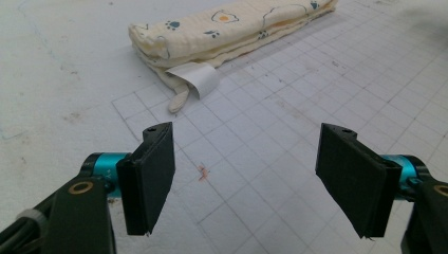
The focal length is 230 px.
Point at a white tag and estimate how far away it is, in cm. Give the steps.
Position in the image: (198, 79)
Edge pixels: (183, 64), (213, 88)
Size in the image = √((213 - 183)² + (88 - 64)²) = 38 px
True size ≈ 3.4 cm
Depth = focal length × true size / size in the image = 230 × 3.4 / 38 = 20.6 cm
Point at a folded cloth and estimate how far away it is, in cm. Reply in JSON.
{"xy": [227, 29], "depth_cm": 22.0}
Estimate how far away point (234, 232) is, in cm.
12.9
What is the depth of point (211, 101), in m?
0.195
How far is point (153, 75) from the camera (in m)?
0.210
